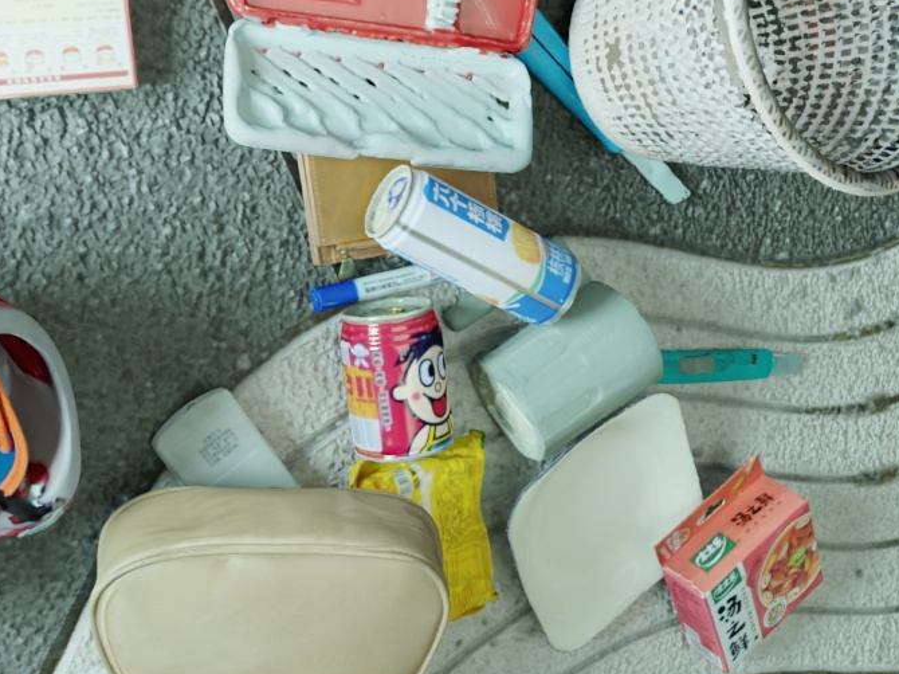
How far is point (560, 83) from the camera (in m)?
0.85
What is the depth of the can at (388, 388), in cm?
78.8
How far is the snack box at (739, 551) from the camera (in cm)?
92.1
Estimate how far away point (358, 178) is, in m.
0.78
